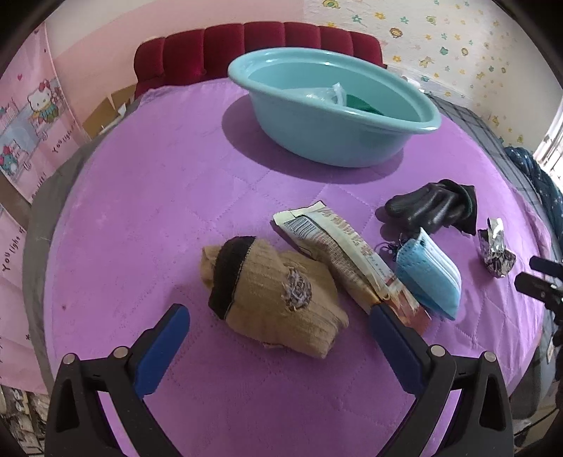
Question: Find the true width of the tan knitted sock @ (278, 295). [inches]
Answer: Something like 2.7 in.

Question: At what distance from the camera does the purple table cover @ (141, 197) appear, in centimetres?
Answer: Looks like 20.0 cm.

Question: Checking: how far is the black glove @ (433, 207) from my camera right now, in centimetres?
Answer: About 17.1 cm.

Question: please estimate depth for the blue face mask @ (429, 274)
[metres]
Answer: The camera is 0.139 m from the blue face mask @ (429, 274).

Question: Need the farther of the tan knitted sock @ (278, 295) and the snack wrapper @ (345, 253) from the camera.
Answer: the snack wrapper

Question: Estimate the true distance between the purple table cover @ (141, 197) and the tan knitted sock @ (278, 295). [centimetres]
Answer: Around 18.7 cm, point to point.

